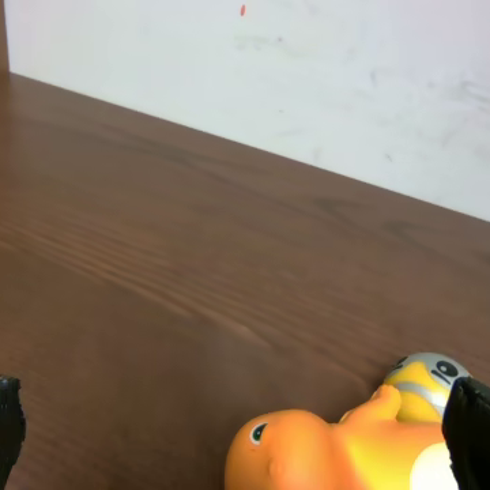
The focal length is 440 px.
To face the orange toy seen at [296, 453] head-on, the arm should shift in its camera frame down.
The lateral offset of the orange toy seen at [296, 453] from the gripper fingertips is 31mm right.
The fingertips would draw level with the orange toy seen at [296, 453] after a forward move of 65mm.
